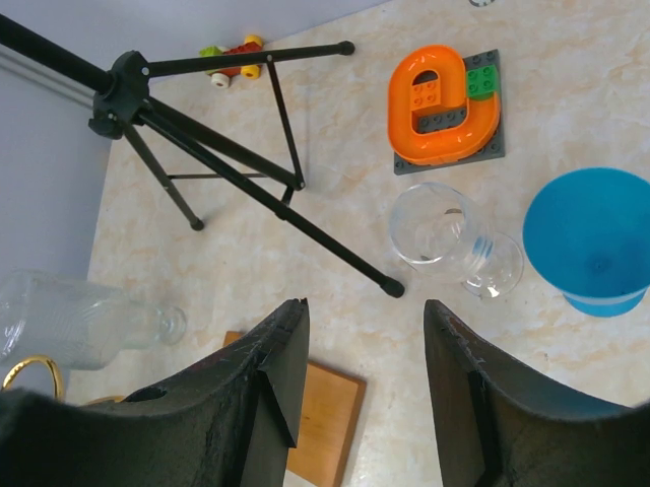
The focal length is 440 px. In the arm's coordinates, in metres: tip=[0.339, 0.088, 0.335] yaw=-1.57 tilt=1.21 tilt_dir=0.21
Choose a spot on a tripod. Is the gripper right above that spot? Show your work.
Tripod: at (125, 106)
Spot straight below the gripper: (527, 352)
Offset right in the image ≈ -0.245 m
Offset up in the image ≈ 0.185 m
Image right, in the arm's axes = (cos(yaw), sin(yaw)) = (cos(-1.57), sin(-1.57)) = (0.001, -1.000)
Image up, in the arm's axes = (-sin(yaw), cos(yaw)) = (1.000, 0.001)
Move = offset right · image right + offset up · image up = -0.245 · (0.001, -1.000) + 0.185 · (1.000, 0.001) = (0.185, 0.245) m
Target = tip + move = (0.339, 0.088) + (0.185, 0.245) = (0.524, 0.333) m
Distance to move = √(0.185² + 0.245²) = 0.307 m
Lined up (within 0.02 m)? 0.307 ≥ 0.02, so no
